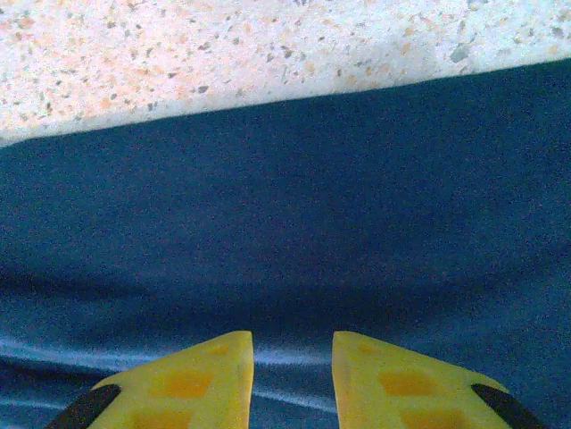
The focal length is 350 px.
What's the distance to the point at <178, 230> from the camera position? It's 5.2 inches away.
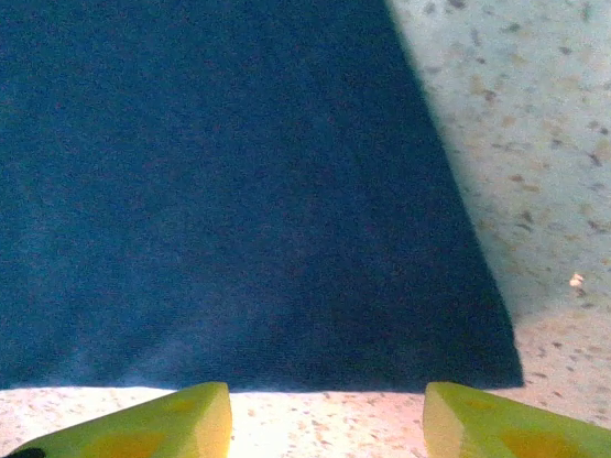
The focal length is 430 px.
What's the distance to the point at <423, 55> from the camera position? It's 3.4 inches away.
